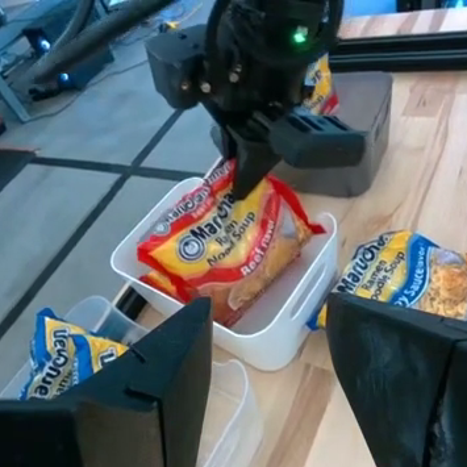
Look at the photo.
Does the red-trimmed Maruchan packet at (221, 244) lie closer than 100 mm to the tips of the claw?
no

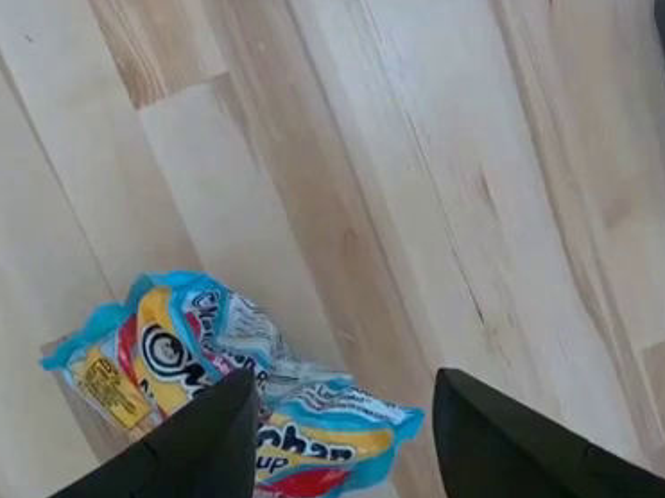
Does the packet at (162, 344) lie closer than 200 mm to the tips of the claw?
yes

